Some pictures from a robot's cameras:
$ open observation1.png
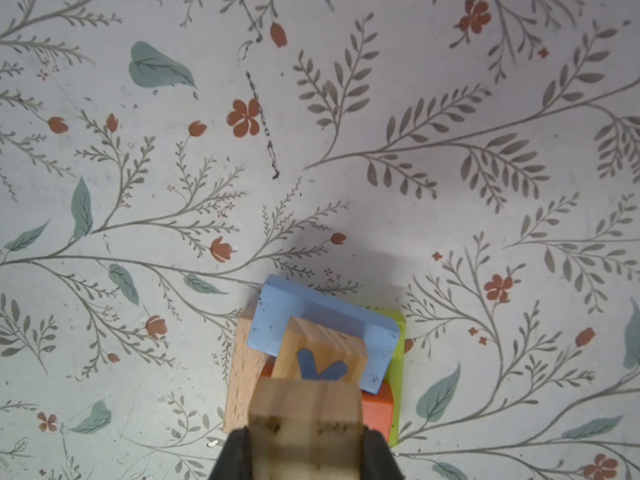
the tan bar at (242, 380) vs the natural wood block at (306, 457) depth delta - 8.3 cm
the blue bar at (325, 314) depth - 14.8 cm
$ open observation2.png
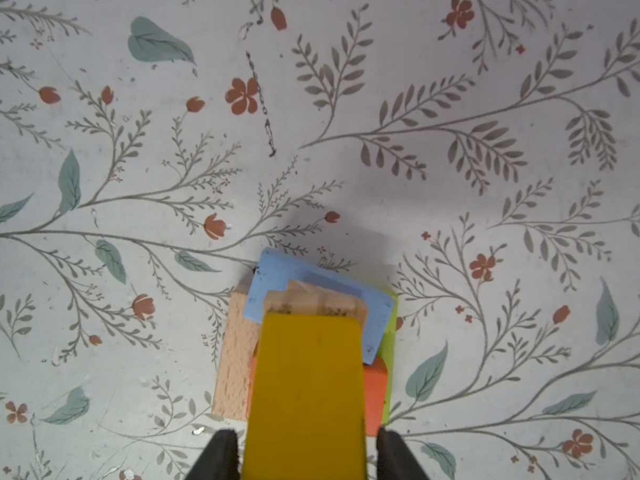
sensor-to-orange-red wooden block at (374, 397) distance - 15.4 cm
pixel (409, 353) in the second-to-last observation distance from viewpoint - 18.0 cm
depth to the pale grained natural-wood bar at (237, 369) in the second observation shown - 16.7 cm
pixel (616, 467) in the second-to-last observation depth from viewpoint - 18.4 cm
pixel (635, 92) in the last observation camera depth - 17.8 cm
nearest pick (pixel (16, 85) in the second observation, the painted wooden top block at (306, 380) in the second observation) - the painted wooden top block at (306, 380) in the second observation
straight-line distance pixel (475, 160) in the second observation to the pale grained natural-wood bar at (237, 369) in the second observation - 15.0 cm
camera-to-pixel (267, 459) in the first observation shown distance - 8.7 cm
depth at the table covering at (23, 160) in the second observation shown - 16.9 cm
